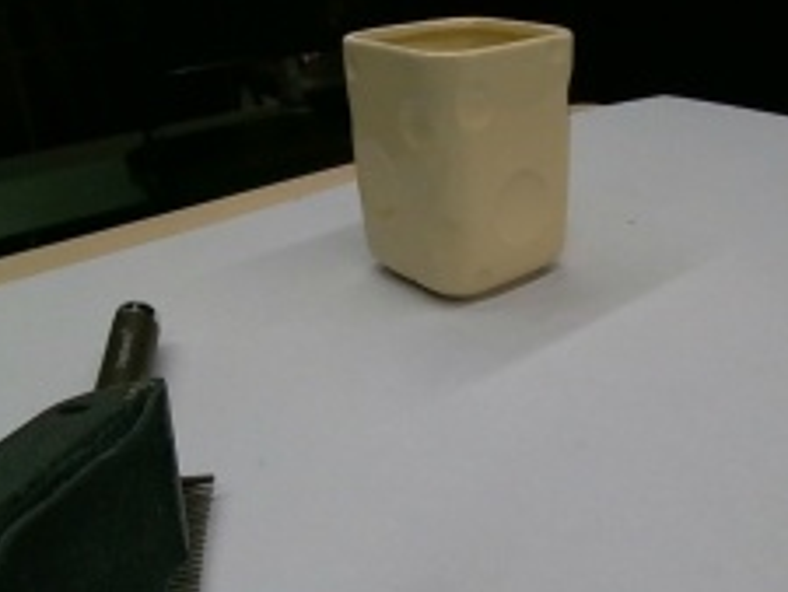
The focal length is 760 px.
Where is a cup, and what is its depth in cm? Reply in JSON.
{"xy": [457, 82], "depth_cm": 29.7}
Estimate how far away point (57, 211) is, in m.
1.56
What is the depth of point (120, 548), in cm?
8.0
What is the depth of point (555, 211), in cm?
36.1
